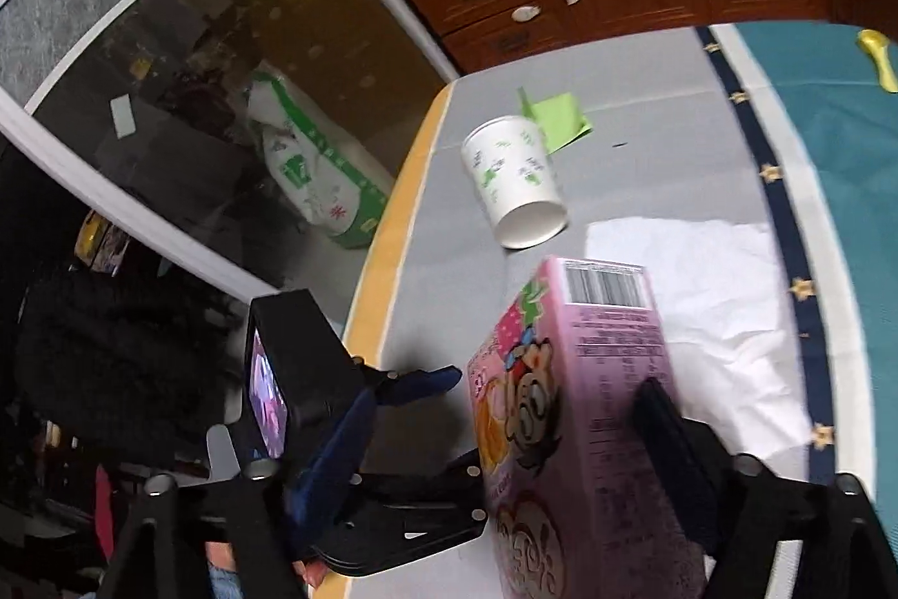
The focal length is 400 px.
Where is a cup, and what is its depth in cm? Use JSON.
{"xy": [515, 179], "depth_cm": 26.3}
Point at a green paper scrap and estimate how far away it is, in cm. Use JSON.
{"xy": [561, 117], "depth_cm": 34.7}
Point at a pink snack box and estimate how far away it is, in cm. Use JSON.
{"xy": [573, 437], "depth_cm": 10.9}
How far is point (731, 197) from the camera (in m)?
0.241
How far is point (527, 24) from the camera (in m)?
1.010
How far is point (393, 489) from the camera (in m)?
0.170
